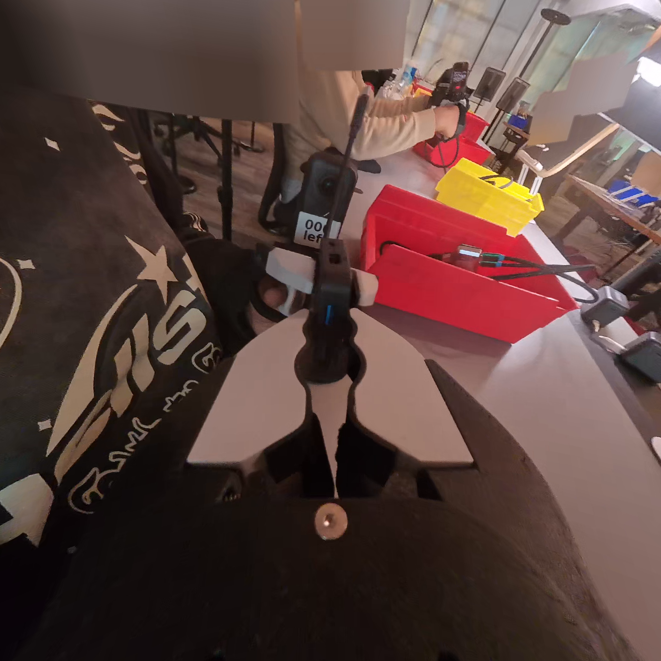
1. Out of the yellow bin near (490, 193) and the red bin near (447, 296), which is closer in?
the red bin
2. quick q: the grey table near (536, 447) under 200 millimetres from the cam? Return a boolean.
false
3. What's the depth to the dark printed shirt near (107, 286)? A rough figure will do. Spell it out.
one hundred ninety-seven millimetres
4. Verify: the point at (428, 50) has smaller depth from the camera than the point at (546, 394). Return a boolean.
false
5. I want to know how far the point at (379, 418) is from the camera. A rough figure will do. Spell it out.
seventy-four millimetres
